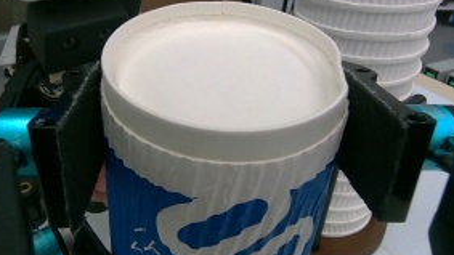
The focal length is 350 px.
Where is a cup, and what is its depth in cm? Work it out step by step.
Pixel: (223, 89)
Edges: (108, 149), (336, 149)
Apparent size = 336 - 108 = 228 px
True size ≈ 5.2 cm
Distance = focal length · true size / apparent size = 350 · 5.2 / 228 = 8.0 cm
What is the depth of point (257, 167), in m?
0.068
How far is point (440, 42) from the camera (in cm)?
216.1
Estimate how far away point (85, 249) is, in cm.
11.1
